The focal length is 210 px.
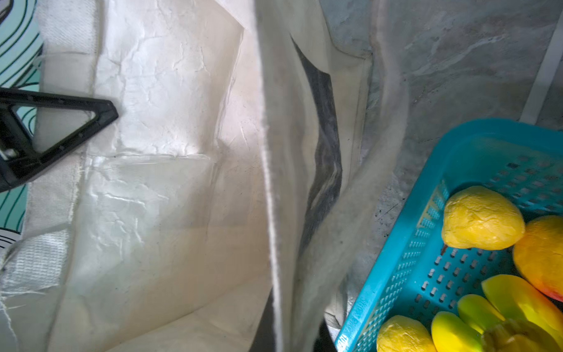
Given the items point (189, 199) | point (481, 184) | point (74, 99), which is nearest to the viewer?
point (74, 99)

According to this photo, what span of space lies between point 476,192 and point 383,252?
10.8cm

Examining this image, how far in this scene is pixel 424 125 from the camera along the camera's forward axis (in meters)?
0.251

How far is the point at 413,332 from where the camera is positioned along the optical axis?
0.651 feet

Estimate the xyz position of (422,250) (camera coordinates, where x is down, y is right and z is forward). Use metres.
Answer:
(0.076, 0.153, 0.222)

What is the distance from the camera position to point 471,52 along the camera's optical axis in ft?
0.772

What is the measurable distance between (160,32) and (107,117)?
84 mm

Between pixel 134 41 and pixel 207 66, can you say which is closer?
pixel 134 41

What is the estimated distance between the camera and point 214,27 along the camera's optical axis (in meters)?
0.208

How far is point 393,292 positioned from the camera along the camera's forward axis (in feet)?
0.669

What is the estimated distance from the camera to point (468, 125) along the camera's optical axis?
14.7cm

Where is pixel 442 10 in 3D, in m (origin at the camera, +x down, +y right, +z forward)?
(-0.203, 0.211, 0.257)

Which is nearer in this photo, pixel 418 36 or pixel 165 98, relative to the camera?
pixel 165 98

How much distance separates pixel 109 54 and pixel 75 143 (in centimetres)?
7.3

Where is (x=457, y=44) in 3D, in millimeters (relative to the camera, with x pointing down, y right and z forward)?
(-154, 219, 244)

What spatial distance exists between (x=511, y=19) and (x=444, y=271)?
278 mm

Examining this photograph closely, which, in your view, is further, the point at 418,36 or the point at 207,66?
the point at 418,36

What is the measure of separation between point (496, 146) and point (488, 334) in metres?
0.120

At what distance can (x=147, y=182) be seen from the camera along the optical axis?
0.229 metres

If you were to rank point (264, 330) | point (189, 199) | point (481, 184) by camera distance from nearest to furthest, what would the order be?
point (264, 330) < point (481, 184) < point (189, 199)

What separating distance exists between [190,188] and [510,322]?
0.969 ft

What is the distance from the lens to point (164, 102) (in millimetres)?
214

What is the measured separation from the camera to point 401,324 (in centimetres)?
20.8
